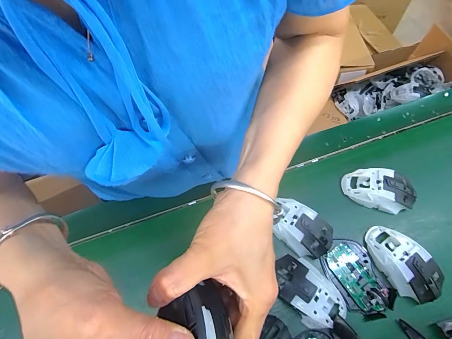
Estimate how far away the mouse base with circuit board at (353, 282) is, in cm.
40.6
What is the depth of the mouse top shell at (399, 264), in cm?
41.0
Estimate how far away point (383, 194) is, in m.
0.445
